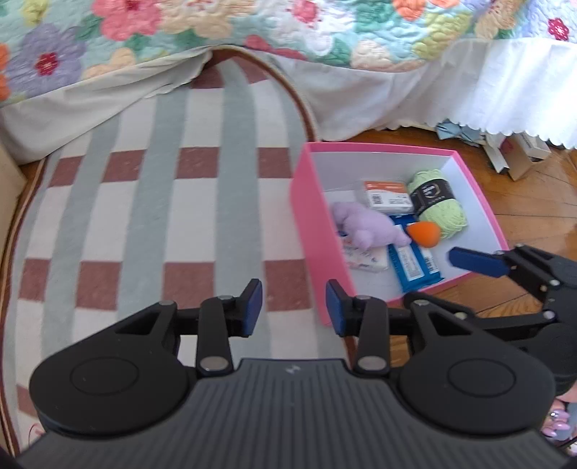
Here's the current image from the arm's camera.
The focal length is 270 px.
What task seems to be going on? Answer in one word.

Packing

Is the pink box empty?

No, there are several items inside the pink box.

The purple plush toy located at column 368, row 227 or the orange-and-white card pack located at column 387, row 193, which one's closer?

purple plush toy

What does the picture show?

A black gripper is held over a checked, striped cloth surface beside an open pink box of small items, with a floral quilt behind.

